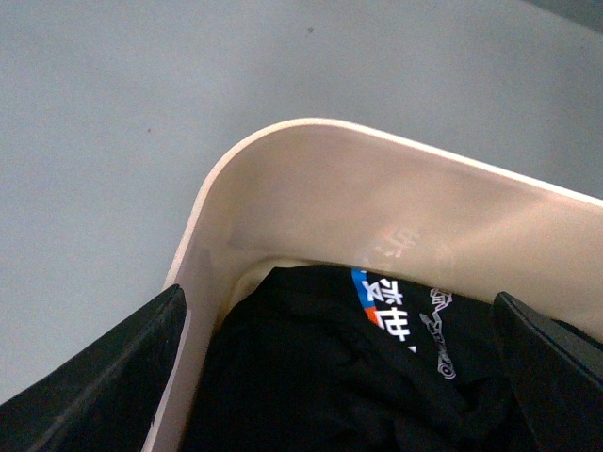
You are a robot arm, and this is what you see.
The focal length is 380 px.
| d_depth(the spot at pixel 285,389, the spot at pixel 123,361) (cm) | 20.5 |
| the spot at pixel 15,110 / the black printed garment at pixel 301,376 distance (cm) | 38.8 |
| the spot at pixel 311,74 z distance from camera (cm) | 46.6 |
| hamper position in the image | 378,197 |
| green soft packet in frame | no |
